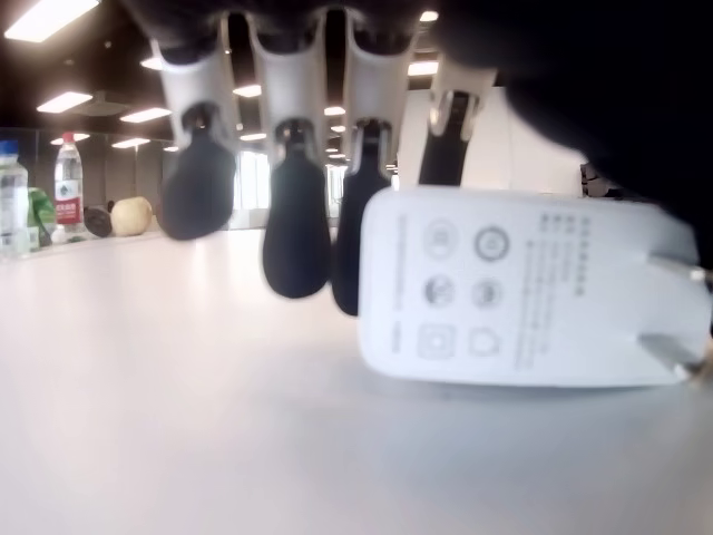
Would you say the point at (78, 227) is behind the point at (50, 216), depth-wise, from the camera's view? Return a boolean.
true
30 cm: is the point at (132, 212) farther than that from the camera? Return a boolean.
true
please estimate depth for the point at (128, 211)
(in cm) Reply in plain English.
I'd estimate 70.5 cm.
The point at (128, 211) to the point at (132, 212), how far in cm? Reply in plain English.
Estimated: 0.6 cm.
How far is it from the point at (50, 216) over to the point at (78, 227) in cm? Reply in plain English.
10.1 cm or so.
